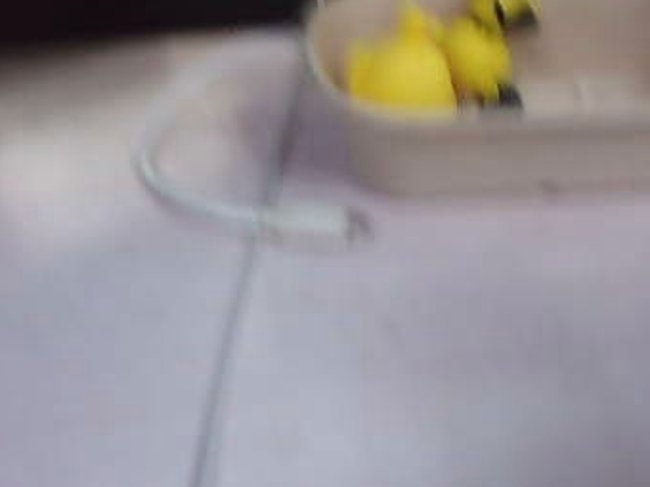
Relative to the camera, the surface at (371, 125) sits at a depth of 29.5 centimeters.
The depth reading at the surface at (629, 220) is 31.9 centimeters.
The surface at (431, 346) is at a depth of 27.5 centimeters.
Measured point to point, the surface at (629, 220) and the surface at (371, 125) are 10.7 centimeters apart.
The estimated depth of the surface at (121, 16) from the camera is 42.7 centimeters.
